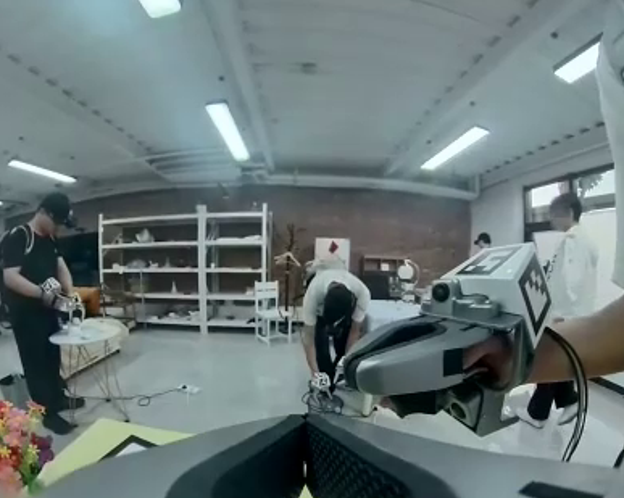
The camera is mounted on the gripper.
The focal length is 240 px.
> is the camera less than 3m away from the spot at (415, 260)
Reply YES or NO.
NO
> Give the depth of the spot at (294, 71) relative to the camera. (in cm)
The spot at (294, 71) sits about 217.1cm away.
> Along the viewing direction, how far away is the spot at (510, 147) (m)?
That's 2.976m.
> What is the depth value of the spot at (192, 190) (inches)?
It's roughly 169.6in from the lens.
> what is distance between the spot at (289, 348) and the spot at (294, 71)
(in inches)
approx 126.0in
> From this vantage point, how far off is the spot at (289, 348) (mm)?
3071mm.
